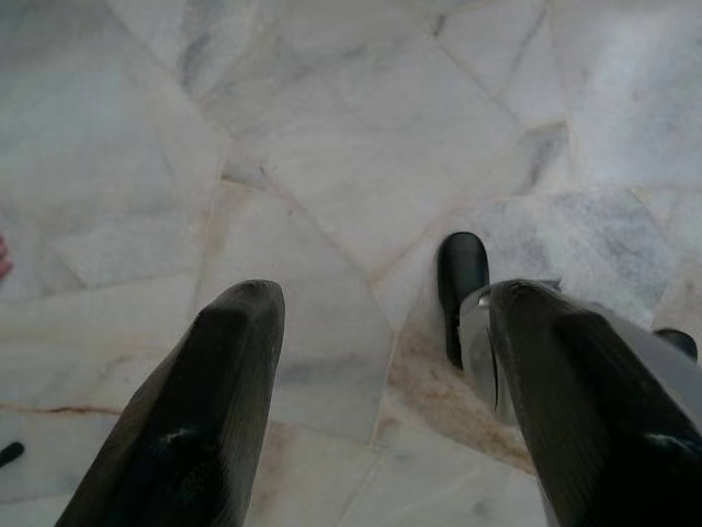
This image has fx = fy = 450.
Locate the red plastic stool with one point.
Red plastic stool not found
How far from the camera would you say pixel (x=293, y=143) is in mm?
Approx. 674 mm
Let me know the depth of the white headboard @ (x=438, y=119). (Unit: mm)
Not visible
